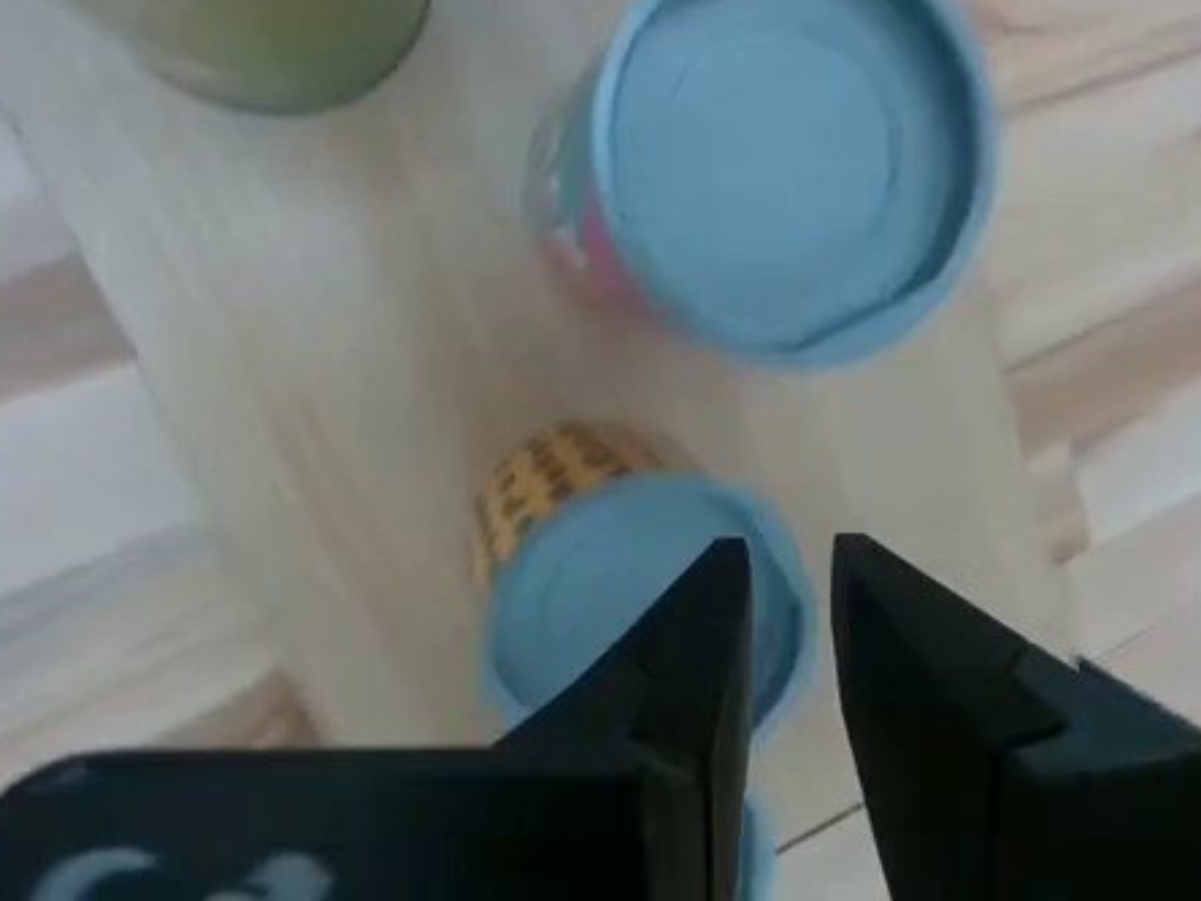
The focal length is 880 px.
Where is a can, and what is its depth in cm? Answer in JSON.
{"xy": [758, 193], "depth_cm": 13.2}
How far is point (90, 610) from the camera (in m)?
0.22
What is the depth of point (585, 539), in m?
0.16
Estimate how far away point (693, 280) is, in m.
0.13
